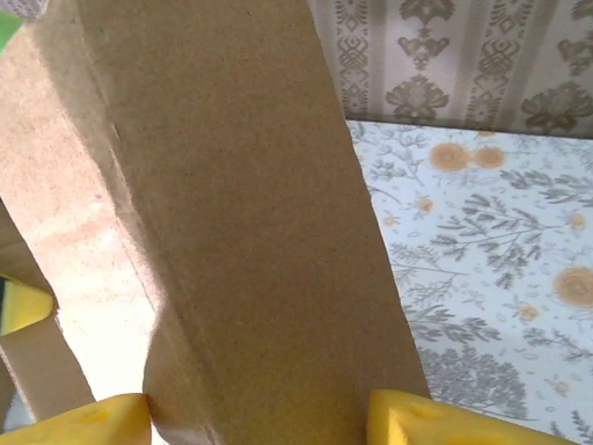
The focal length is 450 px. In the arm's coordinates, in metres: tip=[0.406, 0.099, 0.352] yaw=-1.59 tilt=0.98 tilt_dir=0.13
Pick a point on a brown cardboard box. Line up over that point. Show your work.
Brown cardboard box: at (188, 205)
Spot straight below the gripper: (258, 413)
Offset right in the image ≈ -0.003 m
Offset up in the image ≈ 0.026 m
Image right, in the arm's axes = (cos(yaw), sin(yaw)) = (cos(-1.59), sin(-1.59)) = (-0.019, -1.000)
Image up, in the arm's axes = (-sin(yaw), cos(yaw)) = (1.000, -0.019)
Move = offset right × image right + offset up × image up = -0.003 × (-0.019, -1.000) + 0.026 × (1.000, -0.019) = (0.026, 0.003) m
Goal = tip + move = (0.406, 0.099) + (0.026, 0.003) = (0.432, 0.102) m
Length of the move = √(0.026² + 0.003²) = 0.026 m
Lined up before the move (within 0.02 m)? 0.026 ≥ 0.02, so no
